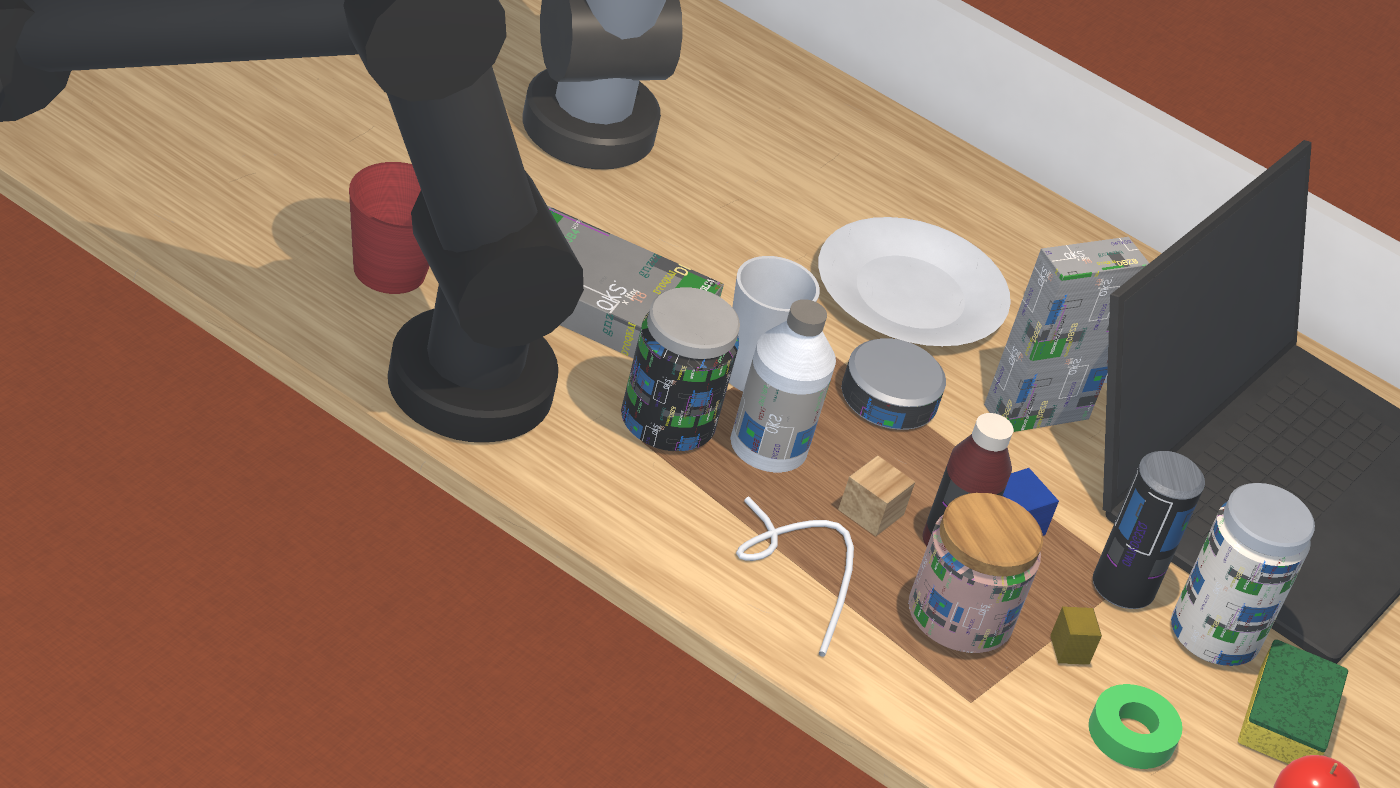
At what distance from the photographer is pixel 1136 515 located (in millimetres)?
2145

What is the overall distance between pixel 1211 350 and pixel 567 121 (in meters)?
0.614

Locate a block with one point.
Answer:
(876,495)

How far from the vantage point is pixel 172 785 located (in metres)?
2.752

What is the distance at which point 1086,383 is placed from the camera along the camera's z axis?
233.6cm

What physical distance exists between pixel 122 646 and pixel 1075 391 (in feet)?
3.625

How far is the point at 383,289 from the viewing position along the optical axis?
7.574ft

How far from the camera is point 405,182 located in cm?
232.0

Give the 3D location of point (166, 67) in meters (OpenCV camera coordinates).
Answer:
(-0.485, -0.297, 2.483)

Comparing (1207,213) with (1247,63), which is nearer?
(1207,213)

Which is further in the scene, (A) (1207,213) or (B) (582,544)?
(A) (1207,213)

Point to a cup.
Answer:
(386, 228)

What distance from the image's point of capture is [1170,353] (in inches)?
89.70

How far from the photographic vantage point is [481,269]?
207.6 cm

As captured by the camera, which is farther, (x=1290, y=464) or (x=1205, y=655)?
(x=1290, y=464)

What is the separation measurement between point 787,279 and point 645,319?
0.156 m

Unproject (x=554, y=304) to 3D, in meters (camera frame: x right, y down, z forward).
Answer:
(-0.114, -0.070, 2.134)

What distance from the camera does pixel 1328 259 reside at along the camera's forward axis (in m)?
2.475

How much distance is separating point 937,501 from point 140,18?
0.727 meters
